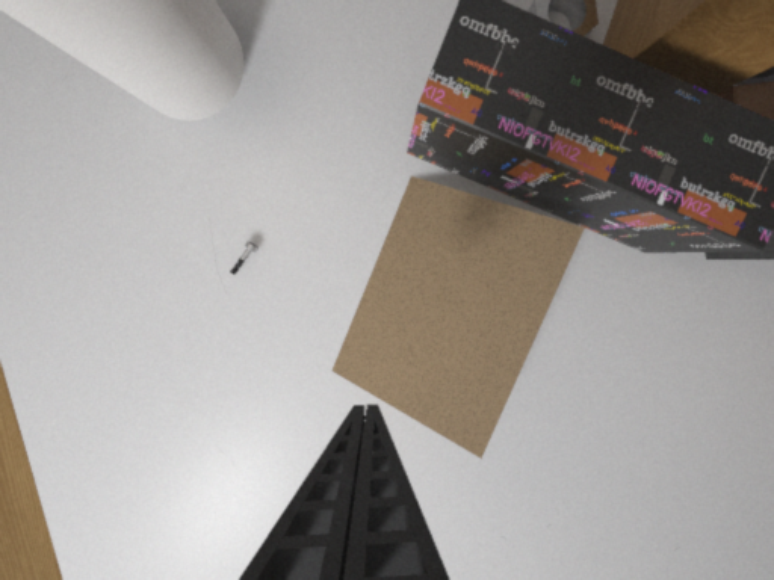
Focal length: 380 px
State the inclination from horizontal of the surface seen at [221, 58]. 89°
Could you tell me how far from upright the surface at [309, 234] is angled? 90°
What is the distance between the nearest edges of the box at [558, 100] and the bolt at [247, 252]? 10.4 centimetres
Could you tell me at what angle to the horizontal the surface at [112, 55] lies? 90°
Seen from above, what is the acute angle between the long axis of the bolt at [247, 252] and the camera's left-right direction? 53°
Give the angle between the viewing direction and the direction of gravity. 5°
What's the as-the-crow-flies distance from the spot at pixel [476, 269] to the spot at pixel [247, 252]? 13.2 centimetres
